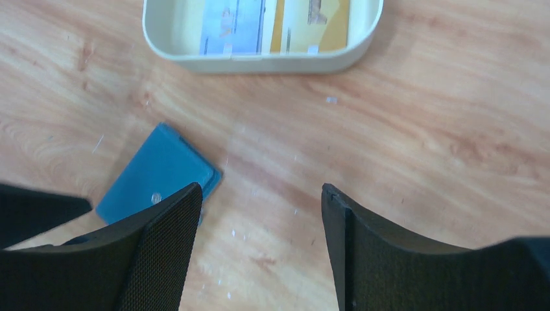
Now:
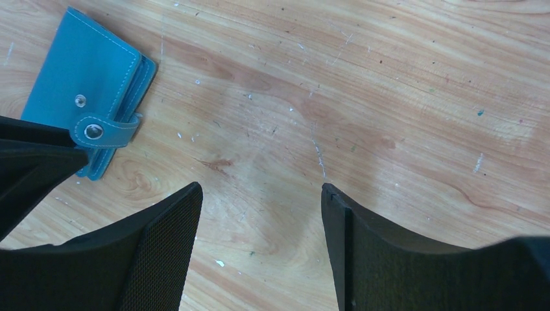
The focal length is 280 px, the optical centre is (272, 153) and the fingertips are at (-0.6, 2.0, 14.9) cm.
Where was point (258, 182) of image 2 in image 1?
[295, 281]
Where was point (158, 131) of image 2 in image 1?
[216, 226]
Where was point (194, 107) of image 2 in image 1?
[249, 212]
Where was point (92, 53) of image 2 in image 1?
[173, 162]
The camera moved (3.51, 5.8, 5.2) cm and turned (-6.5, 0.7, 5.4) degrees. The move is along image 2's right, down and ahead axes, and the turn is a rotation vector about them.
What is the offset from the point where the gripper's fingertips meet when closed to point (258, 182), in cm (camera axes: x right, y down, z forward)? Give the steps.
Match in image 1: (295, 281)
Lens distortion: small
With the camera's turn undone = (295, 281) rotated by (6.5, -0.7, -5.4) degrees = (301, 242)
Disparity in y = 242 - 182 = 60 px
Pixels from centre = 242 - 153 = 89 px
Depth = (focal length × move down - pixels from centre × move ahead) / disparity = (280 × 5.8 - 89 × 5.2) / 60 = (1624 - 462.8) / 60 = 1161.2 / 60 = 19.4 cm
Right of the camera = (x - centre x) × depth / focal length = (258 - 272) × 19.4 / 280 = -1.0 cm
Down from the camera = (y - centre y) × depth / focal length = (182 - 153) × 19.4 / 280 = 2.0 cm
From the fingertips = (right, down, depth) - fingertips = (-1.0, 2.0, 19.4) - (-0.6, 2.0, 14.9) = (-0.4, 0.0, 4.5) cm
Between the fingers? no
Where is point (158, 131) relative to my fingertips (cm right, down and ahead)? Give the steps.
Match in image 1: (216, 226)
Lens distortion: small
With the camera's turn undone = (216, 226) rotated by (6.5, -0.7, -5.4) degrees = (219, 198)
Disparity in y = 198 - 131 = 67 px
Pixels from centre = 198 - 153 = 45 px
Depth = (focal length × move down - pixels from centre × move ahead) / disparity = (280 × 5.8 - 45 × 5.2) / 67 = (1624 - 234) / 67 = 1390 / 67 = 20.7 cm
Right of the camera = (x - centre x) × depth / focal length = (158 - 272) × 20.7 / 280 = -8.4 cm
Down from the camera = (y - centre y) × depth / focal length = (131 - 153) × 20.7 / 280 = -1.6 cm
From the fingertips = (right, down, depth) - fingertips = (-8.4, -1.6, 20.7) - (-0.6, 2.0, 14.9) = (-7.8, -3.6, 5.8) cm
Between the fingers? no
